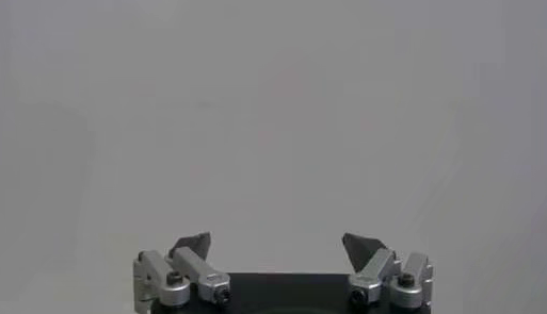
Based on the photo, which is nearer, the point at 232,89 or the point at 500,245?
the point at 500,245

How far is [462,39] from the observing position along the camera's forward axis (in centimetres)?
39.4

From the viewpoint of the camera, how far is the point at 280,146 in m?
0.468

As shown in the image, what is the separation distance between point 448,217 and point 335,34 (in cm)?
25.8

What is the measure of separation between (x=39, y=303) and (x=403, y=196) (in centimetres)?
66.3

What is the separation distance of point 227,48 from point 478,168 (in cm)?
34.7

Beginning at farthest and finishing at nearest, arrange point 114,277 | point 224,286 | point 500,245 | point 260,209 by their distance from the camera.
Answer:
point 114,277
point 260,209
point 500,245
point 224,286

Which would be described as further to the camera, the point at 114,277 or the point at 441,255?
the point at 114,277

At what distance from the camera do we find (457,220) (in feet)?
1.338

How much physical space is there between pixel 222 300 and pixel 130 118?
0.467 m

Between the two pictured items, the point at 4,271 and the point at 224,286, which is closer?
the point at 224,286

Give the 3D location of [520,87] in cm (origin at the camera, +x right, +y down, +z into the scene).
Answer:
(26.5, -7.4, 38.0)

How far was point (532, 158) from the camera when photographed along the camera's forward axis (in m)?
0.382

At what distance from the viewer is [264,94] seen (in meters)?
0.470

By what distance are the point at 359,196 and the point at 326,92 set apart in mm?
138

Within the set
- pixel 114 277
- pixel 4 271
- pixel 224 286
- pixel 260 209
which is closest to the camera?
pixel 224 286

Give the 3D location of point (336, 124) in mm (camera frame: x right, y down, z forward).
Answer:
(79, -42, 443)

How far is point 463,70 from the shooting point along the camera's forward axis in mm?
396

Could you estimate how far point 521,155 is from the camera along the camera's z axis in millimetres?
385

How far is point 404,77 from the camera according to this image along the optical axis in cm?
41.5

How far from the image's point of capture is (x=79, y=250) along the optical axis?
23.36 inches

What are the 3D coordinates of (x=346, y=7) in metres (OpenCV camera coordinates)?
(0.088, -0.183, 0.430)

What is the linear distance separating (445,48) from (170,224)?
440mm
